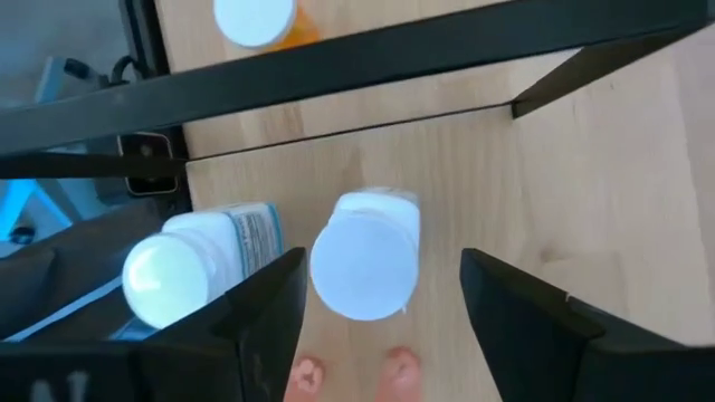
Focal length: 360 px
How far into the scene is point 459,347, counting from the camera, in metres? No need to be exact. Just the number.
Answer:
0.21
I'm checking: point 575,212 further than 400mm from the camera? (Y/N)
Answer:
N
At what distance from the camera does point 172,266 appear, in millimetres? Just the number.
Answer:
143
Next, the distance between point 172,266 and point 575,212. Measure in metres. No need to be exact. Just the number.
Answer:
0.23
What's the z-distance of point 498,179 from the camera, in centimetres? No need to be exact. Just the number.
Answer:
20
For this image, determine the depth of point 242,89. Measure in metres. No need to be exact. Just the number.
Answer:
0.08
